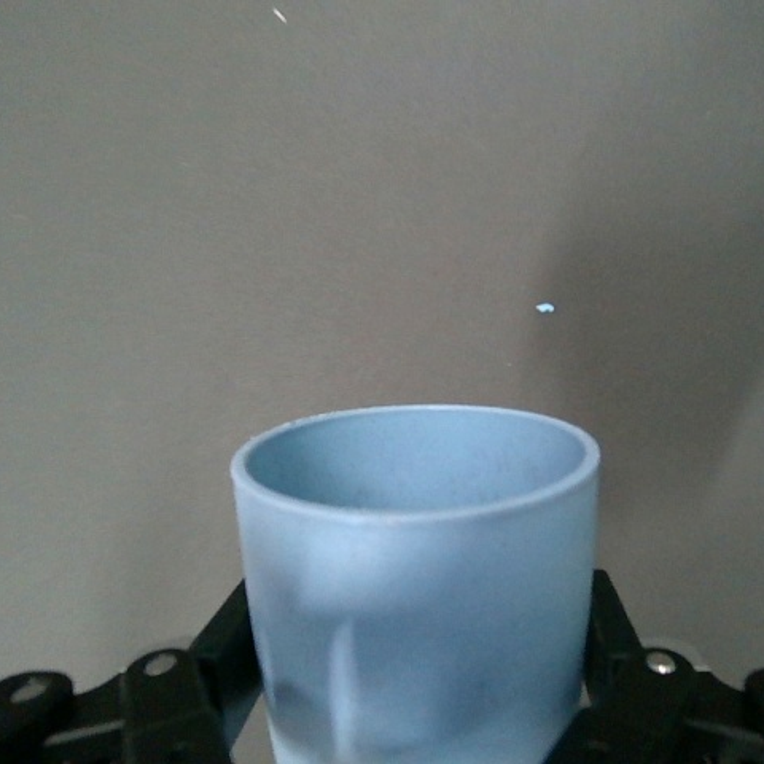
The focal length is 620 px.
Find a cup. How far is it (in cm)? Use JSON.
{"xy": [417, 537], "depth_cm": 9.6}
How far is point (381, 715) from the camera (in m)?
0.106
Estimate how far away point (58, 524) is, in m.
0.310
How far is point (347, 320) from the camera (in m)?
0.271
